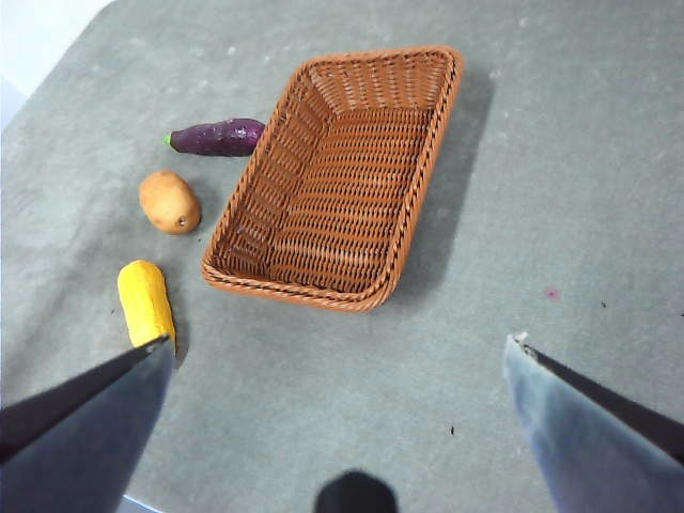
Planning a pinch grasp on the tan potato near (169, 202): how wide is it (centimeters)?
roughly 5.7 centimeters
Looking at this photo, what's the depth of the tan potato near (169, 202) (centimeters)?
roughly 52.3 centimeters
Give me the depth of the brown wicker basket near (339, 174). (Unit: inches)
roughly 20.1 inches
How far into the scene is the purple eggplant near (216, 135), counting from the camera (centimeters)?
roughly 57.7 centimeters
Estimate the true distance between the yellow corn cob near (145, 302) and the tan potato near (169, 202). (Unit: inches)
roughly 4.4 inches
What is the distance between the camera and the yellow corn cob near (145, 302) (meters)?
roughly 0.482 meters
